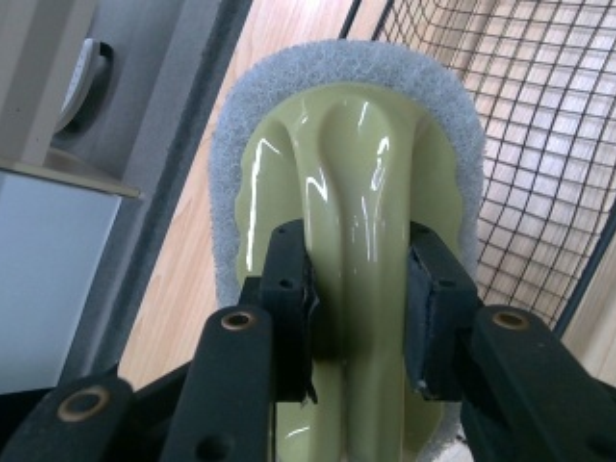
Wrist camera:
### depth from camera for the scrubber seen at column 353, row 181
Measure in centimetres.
It's about 8.8 cm away.

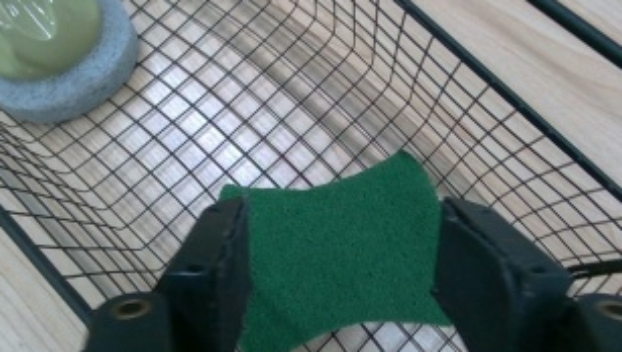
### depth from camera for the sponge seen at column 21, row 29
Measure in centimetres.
It's about 19.1 cm away.

